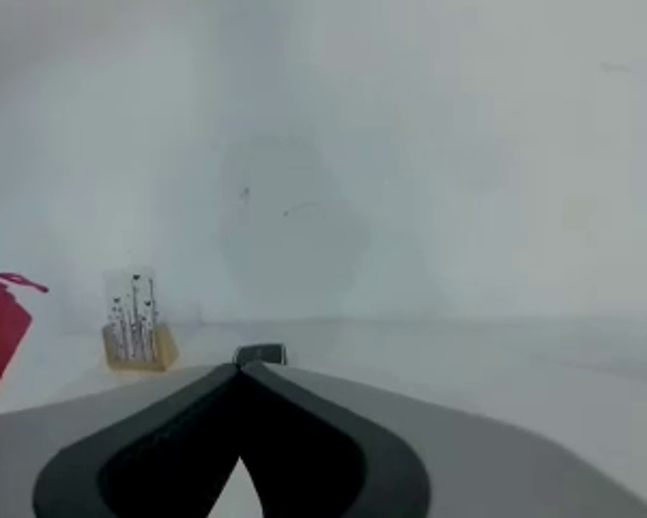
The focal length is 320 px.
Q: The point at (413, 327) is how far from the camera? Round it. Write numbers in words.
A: Forty-seven centimetres.
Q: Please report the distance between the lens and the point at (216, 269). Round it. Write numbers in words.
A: Forty-nine centimetres.
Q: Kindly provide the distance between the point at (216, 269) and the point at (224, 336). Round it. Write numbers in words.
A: Ten centimetres.
